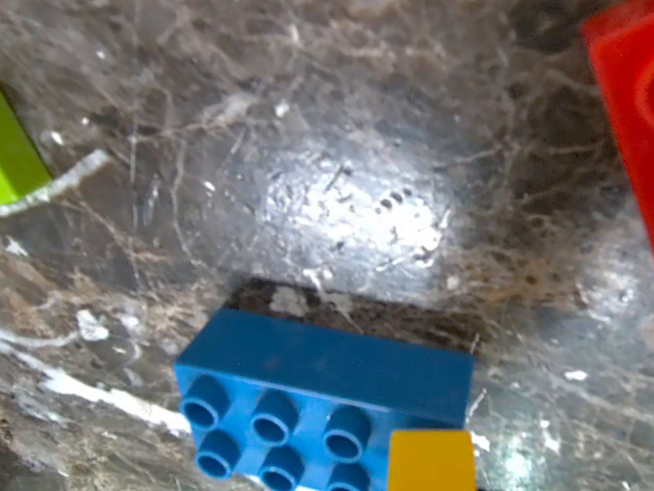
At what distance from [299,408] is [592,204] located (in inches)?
2.83

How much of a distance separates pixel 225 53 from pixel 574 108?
0.210 ft

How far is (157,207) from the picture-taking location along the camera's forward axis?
12.3 centimetres

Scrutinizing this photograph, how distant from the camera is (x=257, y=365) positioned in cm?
11.3

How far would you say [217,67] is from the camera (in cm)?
9.9

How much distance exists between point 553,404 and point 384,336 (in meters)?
0.042

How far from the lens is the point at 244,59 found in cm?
9.6

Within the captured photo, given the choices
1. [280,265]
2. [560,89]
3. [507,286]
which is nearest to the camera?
[560,89]

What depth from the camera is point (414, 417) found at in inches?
3.90

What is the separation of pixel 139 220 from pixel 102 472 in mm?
110

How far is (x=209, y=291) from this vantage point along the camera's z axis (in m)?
0.130

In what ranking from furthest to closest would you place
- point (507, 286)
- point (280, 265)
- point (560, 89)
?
point (280, 265), point (507, 286), point (560, 89)

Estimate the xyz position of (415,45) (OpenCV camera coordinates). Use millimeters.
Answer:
(16, -32, 83)

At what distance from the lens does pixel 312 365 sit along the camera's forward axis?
0.111 m

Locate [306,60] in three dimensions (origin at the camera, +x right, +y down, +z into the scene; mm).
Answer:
(-3, -31, 92)

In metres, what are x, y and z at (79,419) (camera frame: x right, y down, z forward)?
(-0.077, 0.052, 0.181)

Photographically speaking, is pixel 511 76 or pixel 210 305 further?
pixel 210 305

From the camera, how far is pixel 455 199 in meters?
0.093

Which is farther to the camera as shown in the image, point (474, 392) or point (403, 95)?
point (474, 392)

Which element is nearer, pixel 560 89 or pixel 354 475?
pixel 560 89

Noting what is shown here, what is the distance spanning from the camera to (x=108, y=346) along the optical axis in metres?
0.156

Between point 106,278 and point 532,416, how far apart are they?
0.112 m

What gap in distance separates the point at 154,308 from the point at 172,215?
0.030m
